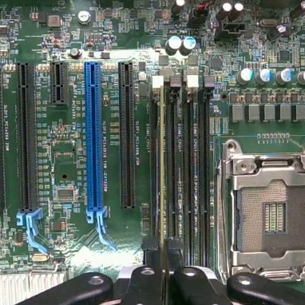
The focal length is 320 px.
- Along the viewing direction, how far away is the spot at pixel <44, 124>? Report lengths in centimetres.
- approximately 19.4 cm
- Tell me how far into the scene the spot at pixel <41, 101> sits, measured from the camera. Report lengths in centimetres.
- approximately 19.3 cm
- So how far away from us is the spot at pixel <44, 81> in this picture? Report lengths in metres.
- approximately 0.193 m
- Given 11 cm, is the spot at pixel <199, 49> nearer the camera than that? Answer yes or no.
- no
